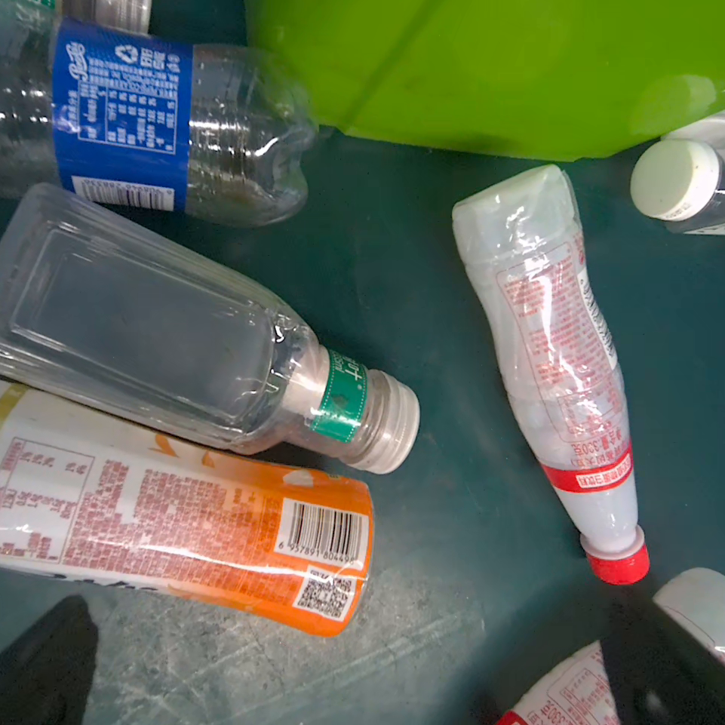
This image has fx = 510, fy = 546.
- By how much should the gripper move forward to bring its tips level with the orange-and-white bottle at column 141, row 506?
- 5.8 centimeters.
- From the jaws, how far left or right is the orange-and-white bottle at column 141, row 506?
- Left: 6.3 centimeters.
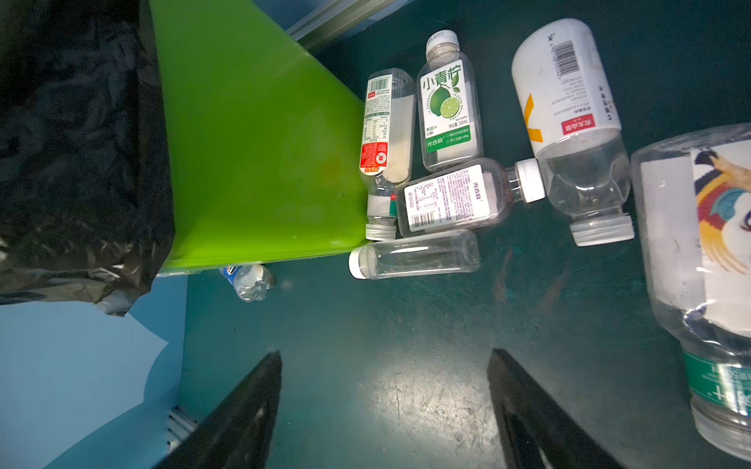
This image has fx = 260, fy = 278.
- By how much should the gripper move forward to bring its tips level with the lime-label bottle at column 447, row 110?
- 26.0 centimeters.
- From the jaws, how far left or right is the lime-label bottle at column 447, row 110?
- Right: 8.3 centimeters.
